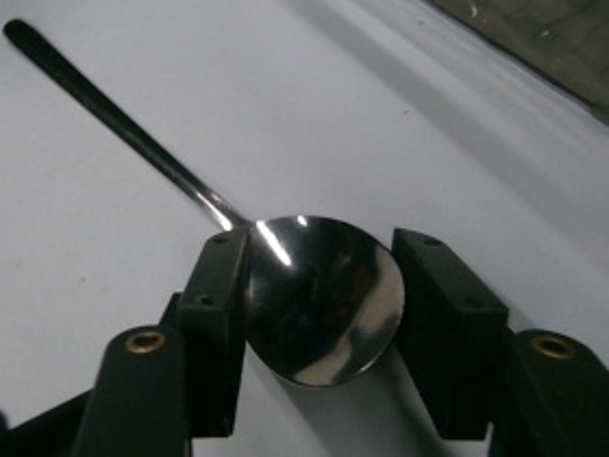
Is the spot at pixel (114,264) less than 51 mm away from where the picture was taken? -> no
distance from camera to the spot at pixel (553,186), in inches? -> 4.6 in or so.
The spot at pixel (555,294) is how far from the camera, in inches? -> I'd say 4.2 in.
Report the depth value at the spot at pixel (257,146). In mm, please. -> It's 136 mm away.
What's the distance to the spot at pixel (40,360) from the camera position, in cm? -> The spot at pixel (40,360) sits about 11.8 cm away.
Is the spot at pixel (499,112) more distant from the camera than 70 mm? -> yes
